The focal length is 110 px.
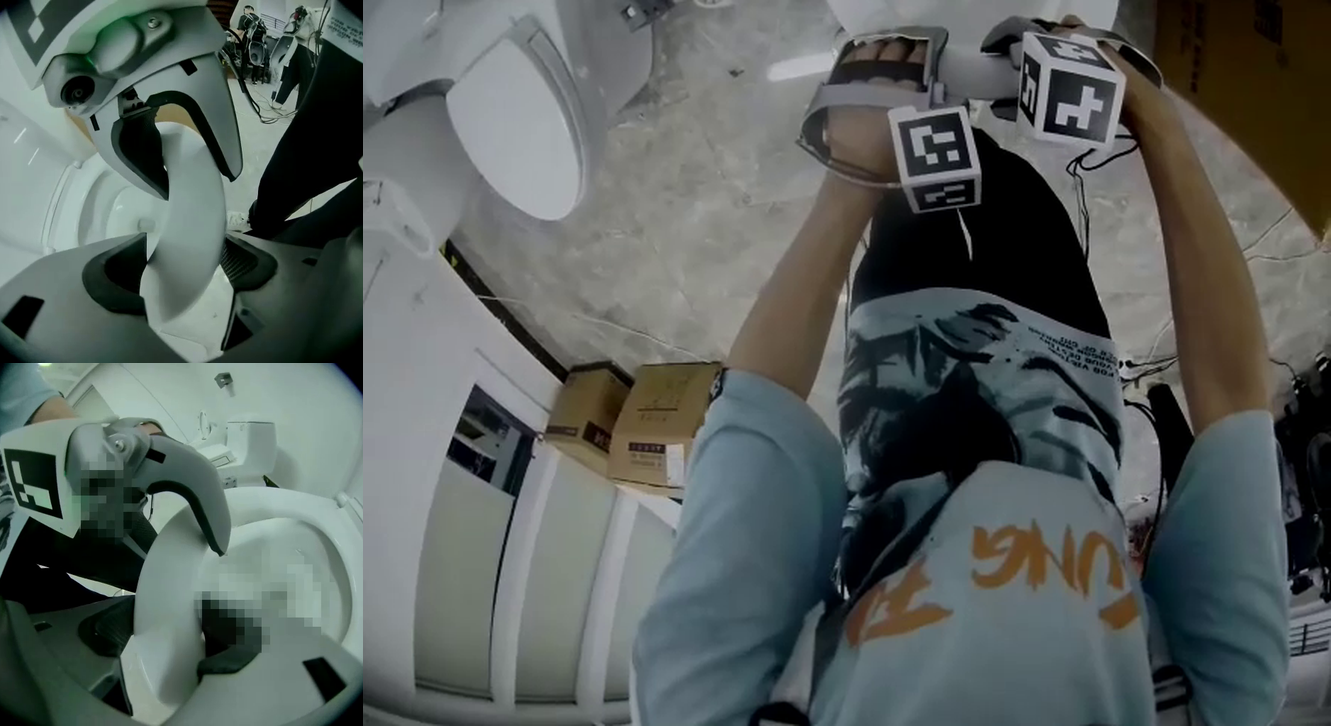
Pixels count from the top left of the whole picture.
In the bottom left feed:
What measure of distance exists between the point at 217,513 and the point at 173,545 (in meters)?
0.046

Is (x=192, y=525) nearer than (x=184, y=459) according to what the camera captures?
No

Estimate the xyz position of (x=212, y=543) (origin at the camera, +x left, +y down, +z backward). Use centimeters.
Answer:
(-2.7, 0.0, -9.4)

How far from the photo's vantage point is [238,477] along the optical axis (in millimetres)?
583

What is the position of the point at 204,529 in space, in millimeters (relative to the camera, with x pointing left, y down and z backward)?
(-21, -13, -95)

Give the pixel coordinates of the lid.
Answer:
[166,575]

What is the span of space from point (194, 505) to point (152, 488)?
31 millimetres

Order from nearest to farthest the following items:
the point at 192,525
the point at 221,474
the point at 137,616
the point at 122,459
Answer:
the point at 122,459, the point at 137,616, the point at 192,525, the point at 221,474

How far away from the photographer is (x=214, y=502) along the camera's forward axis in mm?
67

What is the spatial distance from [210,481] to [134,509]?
2.50 inches

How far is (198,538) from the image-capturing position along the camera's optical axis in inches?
4.07

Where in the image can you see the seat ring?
(345,540)

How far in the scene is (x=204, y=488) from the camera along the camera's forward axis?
6.1 centimetres

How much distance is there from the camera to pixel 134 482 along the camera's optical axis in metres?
0.065

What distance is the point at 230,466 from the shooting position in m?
0.526

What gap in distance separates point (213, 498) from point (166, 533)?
5.3 centimetres

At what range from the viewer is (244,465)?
0.494m

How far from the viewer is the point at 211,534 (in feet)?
0.286

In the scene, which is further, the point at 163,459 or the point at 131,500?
the point at 131,500
